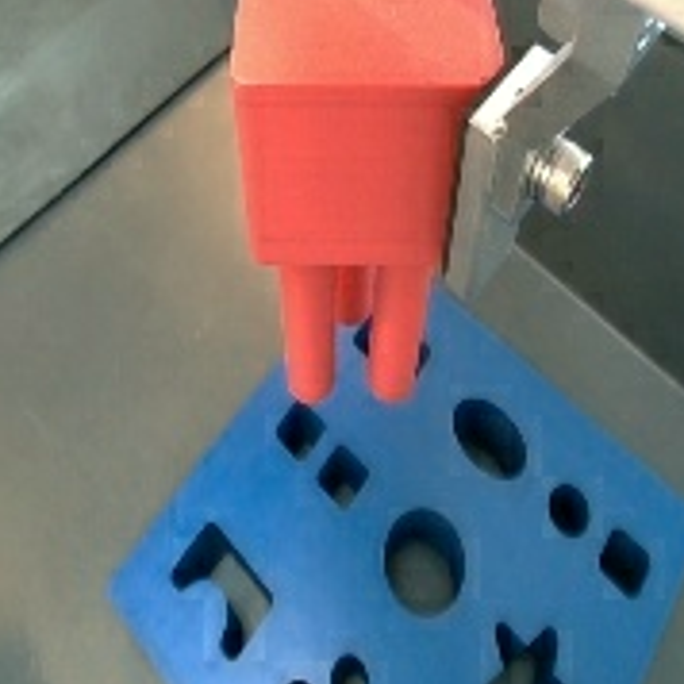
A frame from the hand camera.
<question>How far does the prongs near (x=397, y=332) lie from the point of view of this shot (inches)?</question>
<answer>6 inches.</answer>
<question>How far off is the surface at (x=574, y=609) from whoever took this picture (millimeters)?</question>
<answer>313 millimeters.</answer>
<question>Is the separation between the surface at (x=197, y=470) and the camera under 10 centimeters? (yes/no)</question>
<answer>No.</answer>
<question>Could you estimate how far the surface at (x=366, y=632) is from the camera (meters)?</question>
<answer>0.31 meters.</answer>
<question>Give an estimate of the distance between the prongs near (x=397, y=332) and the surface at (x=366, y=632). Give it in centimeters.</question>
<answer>19 centimeters.</answer>
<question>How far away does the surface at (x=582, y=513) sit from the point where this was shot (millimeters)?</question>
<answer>338 millimeters.</answer>
